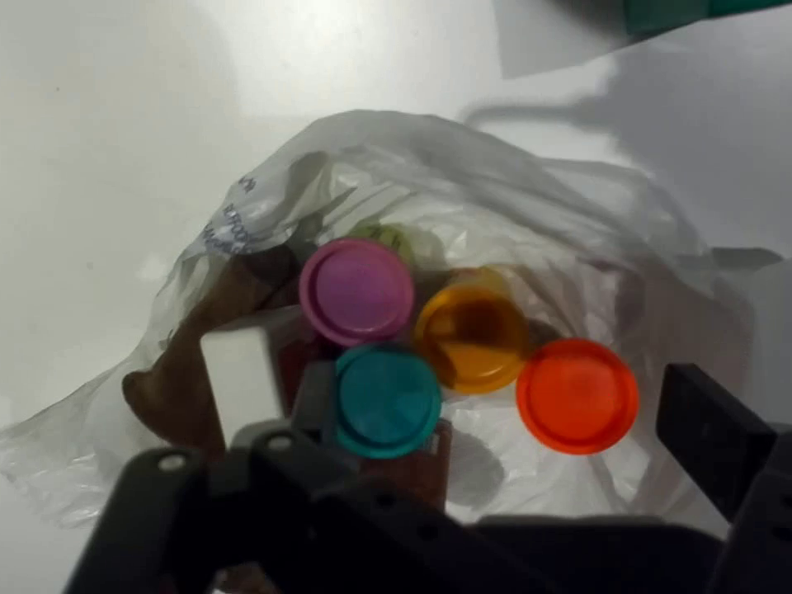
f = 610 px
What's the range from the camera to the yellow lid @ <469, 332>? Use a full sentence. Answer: The scene depth at the yellow lid @ <469, 332> is 26.2cm.
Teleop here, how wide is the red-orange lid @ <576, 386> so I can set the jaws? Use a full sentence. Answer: Width-wise, the red-orange lid @ <576, 386> comes in at 5.0cm.
